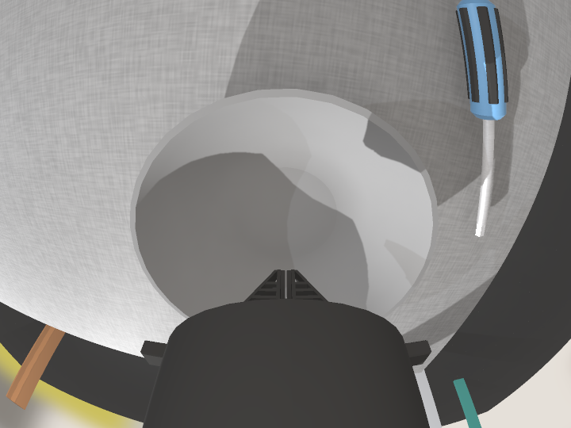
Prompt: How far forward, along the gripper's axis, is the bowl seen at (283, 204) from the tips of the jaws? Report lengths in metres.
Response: About 0.048 m.

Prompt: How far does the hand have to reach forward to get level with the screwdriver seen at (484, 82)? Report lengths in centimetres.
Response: About 3.3 cm.

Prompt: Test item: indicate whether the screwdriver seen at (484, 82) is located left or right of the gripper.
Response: Right.

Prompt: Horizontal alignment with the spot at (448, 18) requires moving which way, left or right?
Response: Right.

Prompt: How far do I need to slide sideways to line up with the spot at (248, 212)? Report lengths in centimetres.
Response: 2.2 cm to the left.

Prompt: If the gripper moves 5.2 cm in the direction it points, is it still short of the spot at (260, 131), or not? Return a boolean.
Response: False

